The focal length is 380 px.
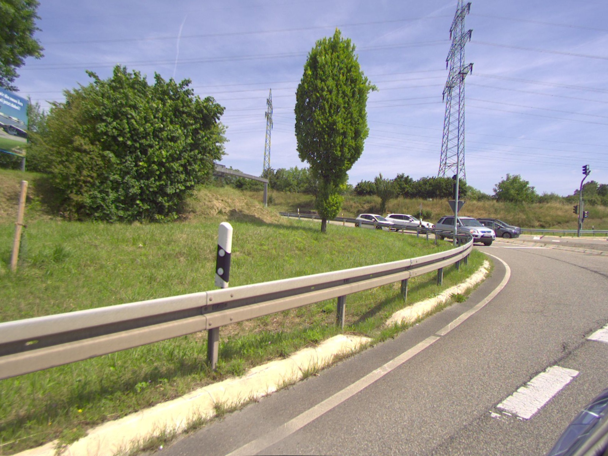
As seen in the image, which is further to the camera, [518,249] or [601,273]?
[518,249]

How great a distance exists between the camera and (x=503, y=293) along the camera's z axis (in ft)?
26.9

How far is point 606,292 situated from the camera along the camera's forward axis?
8529 millimetres

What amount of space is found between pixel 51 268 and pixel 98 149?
22.4ft

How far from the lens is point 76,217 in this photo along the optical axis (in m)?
11.8

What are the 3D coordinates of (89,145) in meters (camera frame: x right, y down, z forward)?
(-6.82, -2.53, 11.76)

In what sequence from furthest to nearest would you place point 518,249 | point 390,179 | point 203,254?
point 390,179, point 518,249, point 203,254

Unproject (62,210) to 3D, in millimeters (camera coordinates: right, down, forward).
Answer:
(-8057, -559, 12273)

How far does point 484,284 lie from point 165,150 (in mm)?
10594

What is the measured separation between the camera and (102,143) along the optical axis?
12.5m

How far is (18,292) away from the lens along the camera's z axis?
554 cm

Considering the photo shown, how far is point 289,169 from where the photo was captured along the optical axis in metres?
77.9

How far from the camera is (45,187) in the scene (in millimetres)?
13106

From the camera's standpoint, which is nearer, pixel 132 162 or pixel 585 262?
pixel 132 162

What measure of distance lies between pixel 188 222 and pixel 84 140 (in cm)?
454

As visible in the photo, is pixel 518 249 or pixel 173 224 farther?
pixel 518 249

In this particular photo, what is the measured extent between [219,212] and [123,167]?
4863 mm

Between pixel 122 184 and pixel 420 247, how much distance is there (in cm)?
1351

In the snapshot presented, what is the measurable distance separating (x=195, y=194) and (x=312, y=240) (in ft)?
17.0

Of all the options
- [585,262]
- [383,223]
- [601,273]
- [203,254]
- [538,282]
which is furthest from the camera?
[383,223]

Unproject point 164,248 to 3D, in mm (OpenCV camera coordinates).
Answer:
(-3311, 462, 8855)

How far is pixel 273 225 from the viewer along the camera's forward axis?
1551cm

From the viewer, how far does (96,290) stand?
19.9ft
